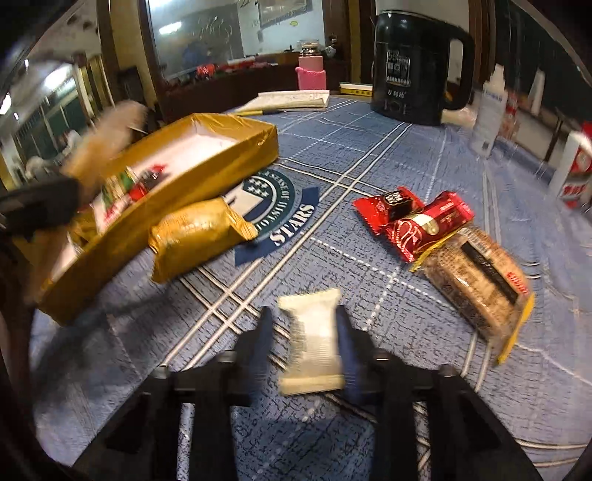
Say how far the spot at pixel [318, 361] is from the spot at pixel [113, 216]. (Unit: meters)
0.244 m
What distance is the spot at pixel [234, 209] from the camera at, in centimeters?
19.6 cm
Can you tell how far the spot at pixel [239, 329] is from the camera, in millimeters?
127 mm
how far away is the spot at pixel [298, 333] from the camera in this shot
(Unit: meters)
0.117 m
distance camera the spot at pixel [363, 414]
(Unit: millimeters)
92 mm
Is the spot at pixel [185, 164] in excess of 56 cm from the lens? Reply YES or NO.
NO
